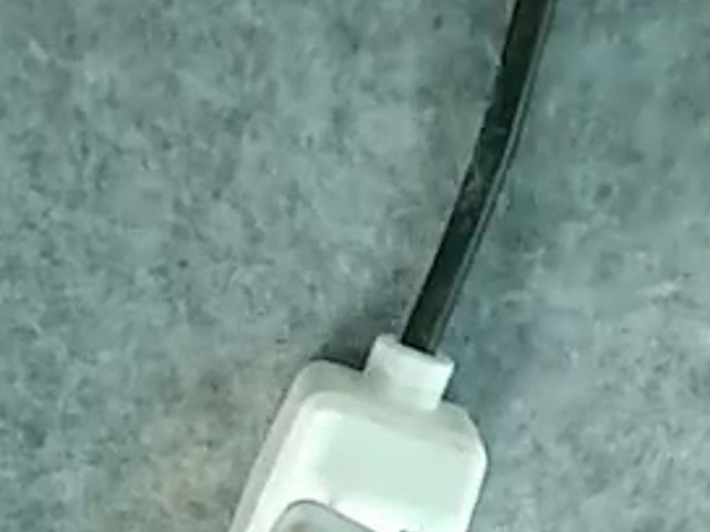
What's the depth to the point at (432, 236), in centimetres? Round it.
17 cm.
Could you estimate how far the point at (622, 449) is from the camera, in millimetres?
176 mm.
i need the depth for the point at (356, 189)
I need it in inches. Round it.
6 in.
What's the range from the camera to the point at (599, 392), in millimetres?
174 mm.
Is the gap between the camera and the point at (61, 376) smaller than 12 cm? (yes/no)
No.
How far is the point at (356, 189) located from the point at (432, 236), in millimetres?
13 mm.
